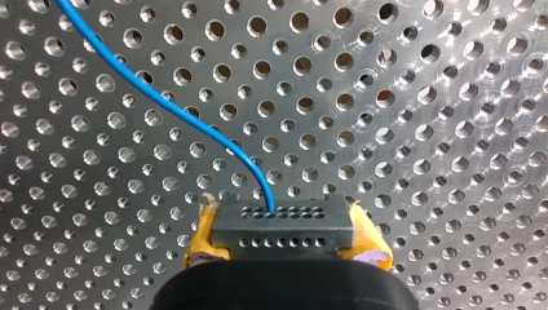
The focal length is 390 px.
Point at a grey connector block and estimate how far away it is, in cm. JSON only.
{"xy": [303, 231], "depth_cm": 11.0}
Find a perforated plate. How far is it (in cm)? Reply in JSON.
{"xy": [378, 96], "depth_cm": 20.0}
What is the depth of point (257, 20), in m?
0.184
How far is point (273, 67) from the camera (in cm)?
19.2
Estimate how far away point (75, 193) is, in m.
0.230
